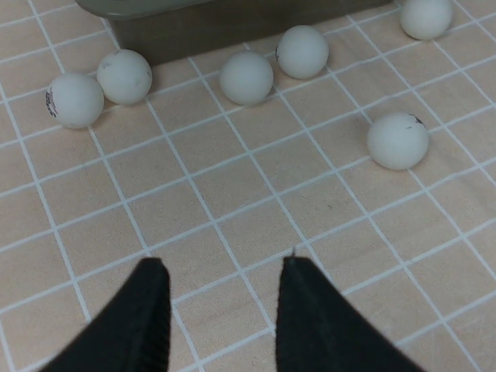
the marked ball located at (397, 142) width: 0.04 m
